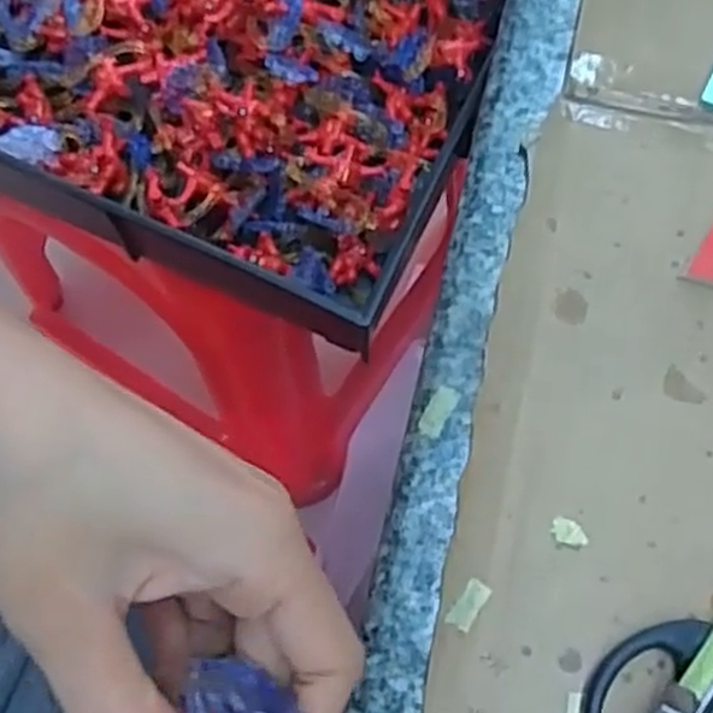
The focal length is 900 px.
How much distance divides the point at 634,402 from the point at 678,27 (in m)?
0.147

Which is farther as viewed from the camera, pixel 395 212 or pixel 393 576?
pixel 395 212

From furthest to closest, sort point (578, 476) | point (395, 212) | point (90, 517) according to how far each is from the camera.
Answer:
point (395, 212), point (578, 476), point (90, 517)

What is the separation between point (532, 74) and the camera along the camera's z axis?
0.336 metres

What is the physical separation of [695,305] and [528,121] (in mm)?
92

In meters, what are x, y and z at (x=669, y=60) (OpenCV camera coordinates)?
(0.116, -0.109, 0.324)

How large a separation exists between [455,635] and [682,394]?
0.107 metres

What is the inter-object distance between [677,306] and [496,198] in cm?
7.4

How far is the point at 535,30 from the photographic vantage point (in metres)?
0.343

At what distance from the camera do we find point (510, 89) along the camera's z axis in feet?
1.101

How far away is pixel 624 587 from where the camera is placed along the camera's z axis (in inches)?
10.68

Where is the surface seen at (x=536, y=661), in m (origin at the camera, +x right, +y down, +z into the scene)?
(0.055, 0.092, 0.267)

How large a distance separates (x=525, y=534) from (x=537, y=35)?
19.1 cm

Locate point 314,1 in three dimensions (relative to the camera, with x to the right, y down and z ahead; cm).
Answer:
(-2.4, -22.7, 58.7)

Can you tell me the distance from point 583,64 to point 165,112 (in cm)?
31.6

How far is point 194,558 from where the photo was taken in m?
0.209

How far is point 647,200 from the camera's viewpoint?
311 millimetres

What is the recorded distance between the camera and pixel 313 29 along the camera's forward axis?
1.914ft

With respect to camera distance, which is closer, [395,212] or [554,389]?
[554,389]

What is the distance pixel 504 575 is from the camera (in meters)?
0.274

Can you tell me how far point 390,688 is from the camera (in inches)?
10.72

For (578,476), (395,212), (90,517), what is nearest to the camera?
(90,517)

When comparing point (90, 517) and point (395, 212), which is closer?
point (90, 517)
